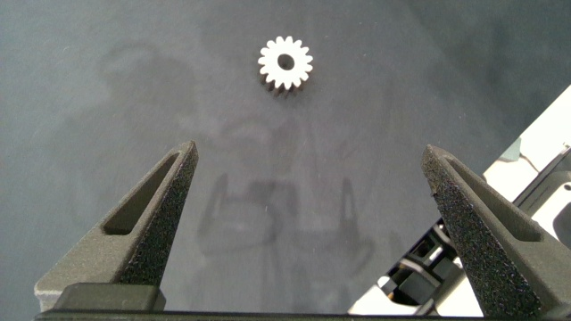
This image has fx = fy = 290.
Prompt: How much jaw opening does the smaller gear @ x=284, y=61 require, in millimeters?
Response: 41 mm

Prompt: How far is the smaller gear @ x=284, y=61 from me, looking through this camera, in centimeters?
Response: 24.0 cm

